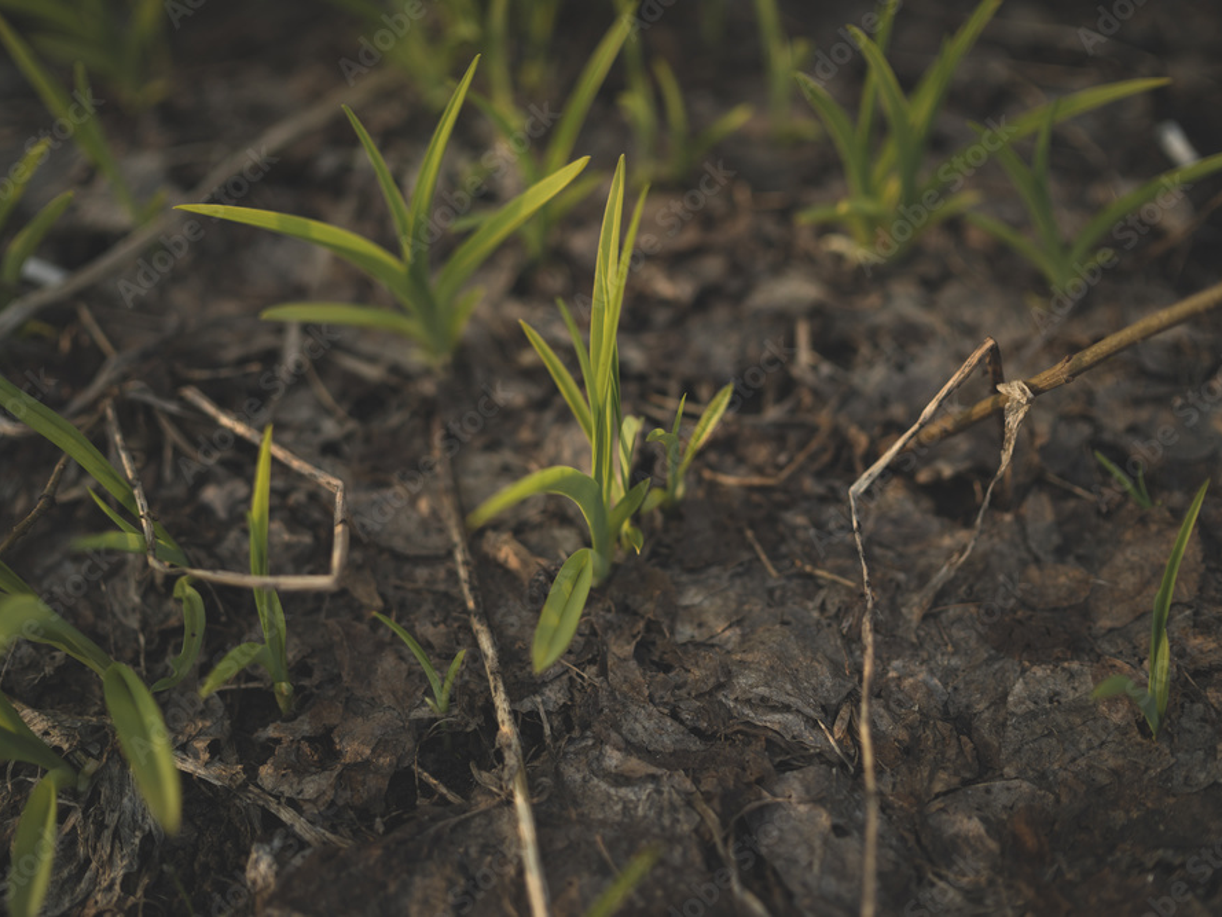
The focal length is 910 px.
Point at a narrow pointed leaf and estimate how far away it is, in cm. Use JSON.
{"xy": [145, 744], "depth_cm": 21.1}
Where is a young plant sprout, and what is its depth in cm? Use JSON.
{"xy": [605, 442], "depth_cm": 23.9}
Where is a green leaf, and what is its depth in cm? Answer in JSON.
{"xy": [1164, 611], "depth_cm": 22.0}
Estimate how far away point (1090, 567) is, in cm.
26.5
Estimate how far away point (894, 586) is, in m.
0.266
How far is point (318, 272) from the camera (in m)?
0.357
